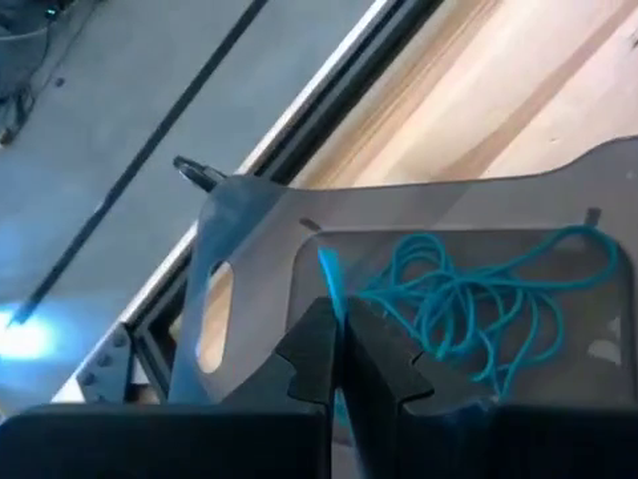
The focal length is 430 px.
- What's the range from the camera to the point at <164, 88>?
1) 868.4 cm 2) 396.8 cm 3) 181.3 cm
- 3) 181.3 cm
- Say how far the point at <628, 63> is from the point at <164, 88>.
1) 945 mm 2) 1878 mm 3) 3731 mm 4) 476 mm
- 2) 1878 mm
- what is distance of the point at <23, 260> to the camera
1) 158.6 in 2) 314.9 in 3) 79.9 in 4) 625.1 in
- 3) 79.9 in
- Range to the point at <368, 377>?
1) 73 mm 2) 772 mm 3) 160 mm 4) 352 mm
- 1) 73 mm
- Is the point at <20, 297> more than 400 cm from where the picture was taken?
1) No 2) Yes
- 1) No
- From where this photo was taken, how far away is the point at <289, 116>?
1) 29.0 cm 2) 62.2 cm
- 1) 29.0 cm
